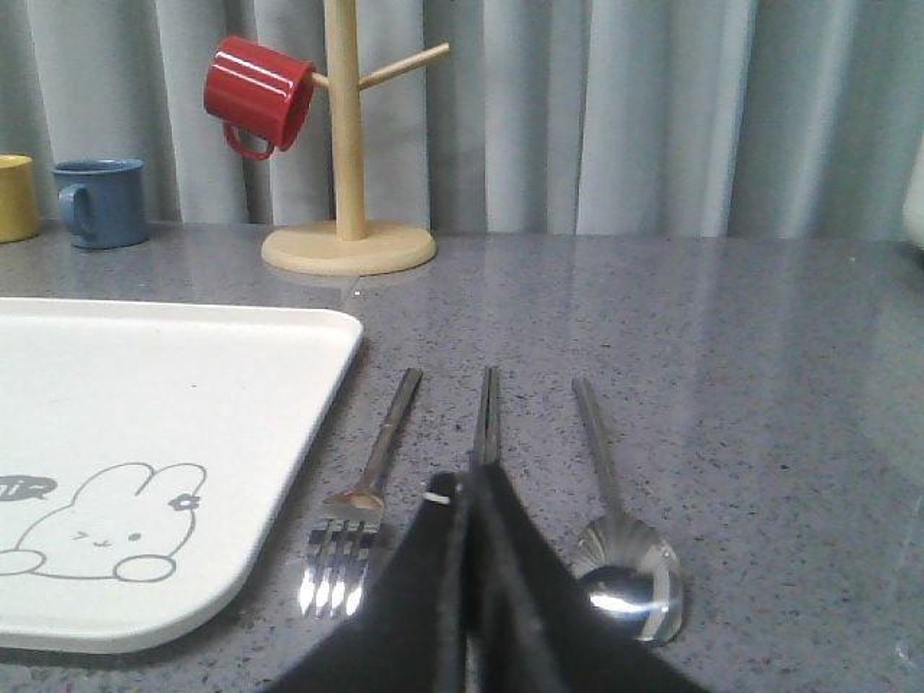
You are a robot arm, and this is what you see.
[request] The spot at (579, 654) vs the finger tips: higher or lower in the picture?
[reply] In the picture, the spot at (579, 654) appears lower than the finger tips.
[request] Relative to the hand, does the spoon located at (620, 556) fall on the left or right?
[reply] It's right for the spoon located at (620, 556).
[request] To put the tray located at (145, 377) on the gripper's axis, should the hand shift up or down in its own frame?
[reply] In the gripper's own frame, the vertical direction toward the tray located at (145, 377) is down.
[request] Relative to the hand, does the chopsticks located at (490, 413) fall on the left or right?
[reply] It's right for the chopsticks located at (490, 413).
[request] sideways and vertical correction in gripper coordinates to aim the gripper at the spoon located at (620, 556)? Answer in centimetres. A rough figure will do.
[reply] In gripper coordinates, pointing the fingers straight at the spoon located at (620, 556) calls for a shift of 5 cm to the right and 9 cm down.
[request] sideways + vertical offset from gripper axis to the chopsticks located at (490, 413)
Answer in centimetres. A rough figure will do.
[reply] Move the gripper 1 cm to the right and 9 cm down.
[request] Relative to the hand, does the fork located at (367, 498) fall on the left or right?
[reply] It's left for the fork located at (367, 498).
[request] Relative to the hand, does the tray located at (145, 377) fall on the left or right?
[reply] It's left for the tray located at (145, 377).
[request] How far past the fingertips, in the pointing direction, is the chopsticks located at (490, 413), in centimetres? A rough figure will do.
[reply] About 22 cm, forward only.
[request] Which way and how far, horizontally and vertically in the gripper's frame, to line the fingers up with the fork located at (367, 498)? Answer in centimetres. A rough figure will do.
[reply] Aligning the claw with the fork located at (367, 498) in the gripper frame takes 4 cm to the left and 9 cm down.
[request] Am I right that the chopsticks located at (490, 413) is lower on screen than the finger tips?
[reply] No.
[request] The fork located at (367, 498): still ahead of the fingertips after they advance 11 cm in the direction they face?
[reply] yes
